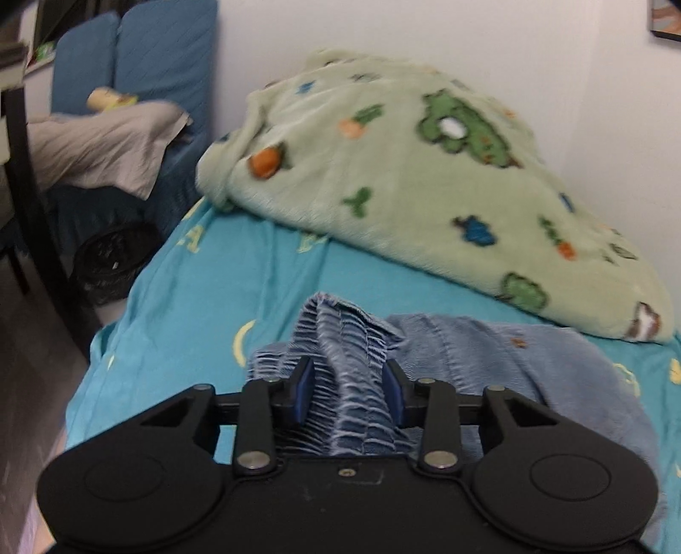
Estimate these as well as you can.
Of the green fleece blanket at x=404, y=171 and the turquoise bed sheet at x=204, y=290, the one in front from the camera's view is the turquoise bed sheet.
Along the optical axis, the spot at x=585, y=93 lies beyond the spot at x=346, y=146 by 32.3 centimetres.
From the lens, the spot at x=133, y=87 is about 64.3 centimetres away.
